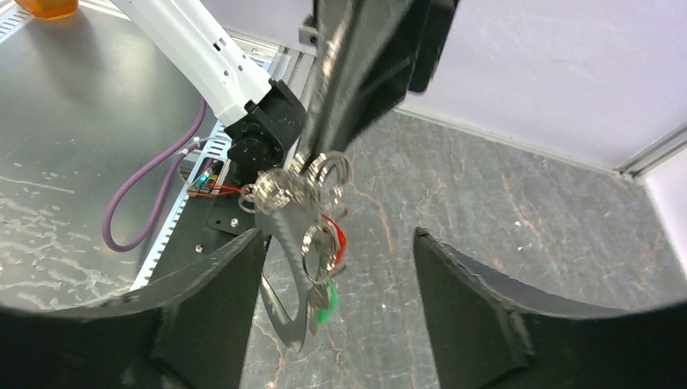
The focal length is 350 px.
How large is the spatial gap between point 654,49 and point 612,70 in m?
0.059

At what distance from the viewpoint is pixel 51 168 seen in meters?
0.435

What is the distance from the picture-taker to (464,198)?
580 mm

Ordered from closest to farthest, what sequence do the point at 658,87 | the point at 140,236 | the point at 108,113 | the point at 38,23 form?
the point at 140,236, the point at 108,113, the point at 38,23, the point at 658,87

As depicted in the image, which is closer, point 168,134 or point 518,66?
point 168,134

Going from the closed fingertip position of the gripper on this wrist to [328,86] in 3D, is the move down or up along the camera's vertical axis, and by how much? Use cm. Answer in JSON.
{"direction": "up", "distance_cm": 6.0}

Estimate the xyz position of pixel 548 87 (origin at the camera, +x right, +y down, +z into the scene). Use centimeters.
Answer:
(39.4, -20.5, 66.1)

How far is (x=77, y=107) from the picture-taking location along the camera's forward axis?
0.492 metres

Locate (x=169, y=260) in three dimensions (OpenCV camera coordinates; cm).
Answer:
(-20.1, 7.6, 40.7)

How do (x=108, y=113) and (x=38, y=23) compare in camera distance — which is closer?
(x=108, y=113)

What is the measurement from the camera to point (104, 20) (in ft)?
1.966

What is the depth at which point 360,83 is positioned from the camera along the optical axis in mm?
142

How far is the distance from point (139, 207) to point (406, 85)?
38.8 centimetres

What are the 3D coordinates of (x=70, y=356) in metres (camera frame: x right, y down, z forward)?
(-0.035, 0.021, 0.045)

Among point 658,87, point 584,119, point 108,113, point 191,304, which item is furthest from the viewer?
point 584,119

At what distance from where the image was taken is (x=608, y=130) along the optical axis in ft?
2.354

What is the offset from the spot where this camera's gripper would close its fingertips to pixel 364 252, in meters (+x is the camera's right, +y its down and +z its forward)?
(0.033, 0.061, 0.331)

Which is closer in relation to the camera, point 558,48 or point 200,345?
point 200,345

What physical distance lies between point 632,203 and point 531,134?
227 millimetres

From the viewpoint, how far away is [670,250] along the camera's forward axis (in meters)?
0.631

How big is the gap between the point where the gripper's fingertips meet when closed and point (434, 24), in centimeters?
10.6

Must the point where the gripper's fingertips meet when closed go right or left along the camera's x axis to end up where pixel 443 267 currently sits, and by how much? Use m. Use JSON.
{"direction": "right", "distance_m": 0.030}

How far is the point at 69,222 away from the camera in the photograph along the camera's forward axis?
0.405 metres

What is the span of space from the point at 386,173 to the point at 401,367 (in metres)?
0.287

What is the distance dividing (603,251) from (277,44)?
2.277 ft

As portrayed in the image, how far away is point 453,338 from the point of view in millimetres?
90

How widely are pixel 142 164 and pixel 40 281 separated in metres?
0.174
